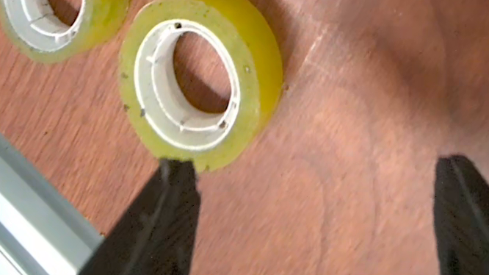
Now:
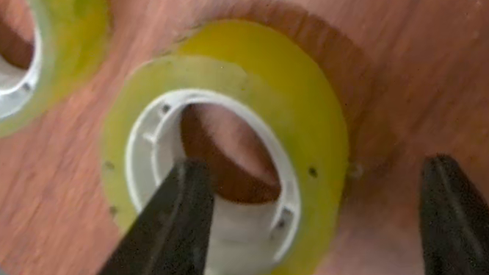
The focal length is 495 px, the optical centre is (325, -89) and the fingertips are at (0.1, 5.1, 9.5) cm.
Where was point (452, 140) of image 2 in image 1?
[349, 59]
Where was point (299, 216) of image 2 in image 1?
[239, 101]
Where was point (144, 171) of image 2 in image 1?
[146, 82]
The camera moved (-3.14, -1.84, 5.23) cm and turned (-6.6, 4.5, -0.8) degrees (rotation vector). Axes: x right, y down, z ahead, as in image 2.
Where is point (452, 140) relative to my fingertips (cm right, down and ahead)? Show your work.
Match in image 1: (349, 59)
Lens distortion: small
Corrected for the turn = (349, 59) rotated by (6.6, -4.5, 0.8) degrees = (308, -1)
Disparity in x = 308 - 452 = -144 px
Pixels from centre = 308 - 325 = -17 px
Depth = (focal length * move right - pixels from centre * move ahead) / disparity = (495 * (-3.14) - (-17) * 5.23) / (-144) = (-1554.3 - (-88.91)) / (-144) = -1465.39 / (-144) = 10.2 cm
Right of the camera: about 2.6 cm
Down from the camera: about 4.4 cm
Offset = (right, down, depth) - fingertips = (2.6, 4.4, 10.2) - (0.1, 5.1, 9.5) = (2.5, -0.7, 0.7) cm
If I closed now, would that point be between the fingertips? maybe
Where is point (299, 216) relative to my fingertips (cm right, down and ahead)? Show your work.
Match in image 1: (239, 101)
Lens distortion: small
Corrected for the turn = (239, 101) rotated by (6.6, -4.5, 0.8) degrees = (200, 39)
Disparity in y = 39 - 216 = -177 px
Pixels from centre = 39 - (-89) = 128 px
Depth = (focal length * move down - pixels from centre * move ahead) / disparity = (495 * (-1.84) - 128 * 5.23) / (-177) = (-910.8 - 669.44) / (-177) = -1580.24 / (-177) = 8.9 cm
Right of the camera: about -0.5 cm
Down from the camera: about 5.1 cm
Offset = (right, down, depth) - fingertips = (-0.5, 5.1, 8.9) - (0.1, 5.1, 9.5) = (-0.6, 0.0, -0.6) cm
If I closed now, would that point be between the fingertips? yes
